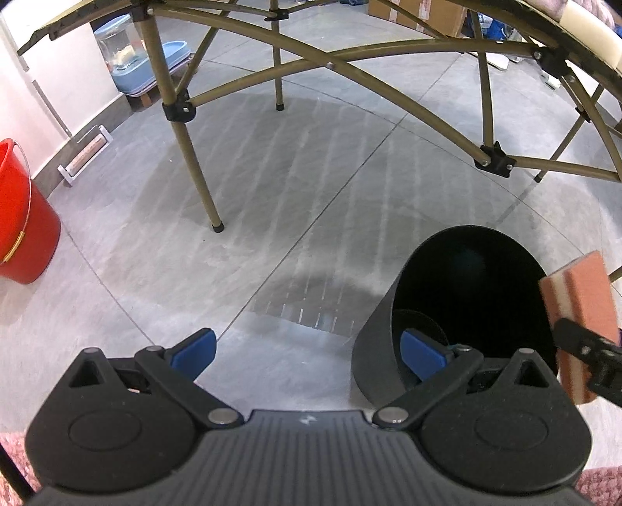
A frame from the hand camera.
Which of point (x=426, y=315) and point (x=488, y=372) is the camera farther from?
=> point (x=426, y=315)
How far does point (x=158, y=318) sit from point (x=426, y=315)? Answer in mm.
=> 524
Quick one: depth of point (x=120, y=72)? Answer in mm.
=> 670
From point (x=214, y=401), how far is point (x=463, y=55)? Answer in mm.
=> 1702
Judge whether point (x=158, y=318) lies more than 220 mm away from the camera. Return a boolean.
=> True
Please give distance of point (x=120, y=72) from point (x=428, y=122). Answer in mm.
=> 995
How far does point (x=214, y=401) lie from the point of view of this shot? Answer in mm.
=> 66
